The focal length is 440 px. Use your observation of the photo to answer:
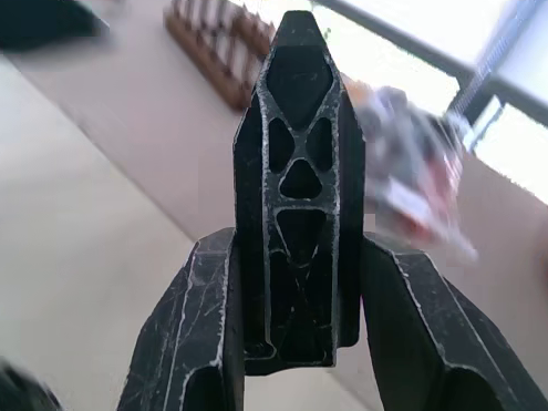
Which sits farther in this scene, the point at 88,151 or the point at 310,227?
the point at 88,151

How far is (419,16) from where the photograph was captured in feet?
2.438

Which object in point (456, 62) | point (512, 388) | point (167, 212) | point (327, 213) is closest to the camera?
point (512, 388)

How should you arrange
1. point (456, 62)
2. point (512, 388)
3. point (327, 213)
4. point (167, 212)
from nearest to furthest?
point (512, 388), point (327, 213), point (167, 212), point (456, 62)

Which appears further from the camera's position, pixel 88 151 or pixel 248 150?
pixel 88 151

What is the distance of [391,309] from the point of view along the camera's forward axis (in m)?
0.075

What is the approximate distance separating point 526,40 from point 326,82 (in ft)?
2.418

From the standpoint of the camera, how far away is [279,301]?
0.296ft

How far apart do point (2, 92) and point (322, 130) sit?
0.420 metres

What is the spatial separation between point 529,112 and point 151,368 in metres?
0.781

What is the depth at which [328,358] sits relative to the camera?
3.67 inches

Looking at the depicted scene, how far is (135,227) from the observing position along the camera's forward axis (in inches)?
13.28

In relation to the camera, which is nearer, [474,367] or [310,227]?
[474,367]

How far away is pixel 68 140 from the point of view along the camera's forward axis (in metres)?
0.383

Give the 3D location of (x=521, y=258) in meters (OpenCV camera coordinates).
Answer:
(0.246, 0.053, 0.434)

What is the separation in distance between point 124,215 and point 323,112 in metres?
0.286

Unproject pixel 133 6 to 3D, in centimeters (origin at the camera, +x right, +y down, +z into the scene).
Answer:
(-19.5, -27.7, 59.3)

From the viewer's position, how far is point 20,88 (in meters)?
0.413

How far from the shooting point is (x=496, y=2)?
0.678m

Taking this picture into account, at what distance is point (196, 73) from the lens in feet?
1.706

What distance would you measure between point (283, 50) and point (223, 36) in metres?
0.540

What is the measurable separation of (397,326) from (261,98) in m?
0.050

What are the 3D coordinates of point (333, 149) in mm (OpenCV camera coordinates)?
(12, -11, 87)
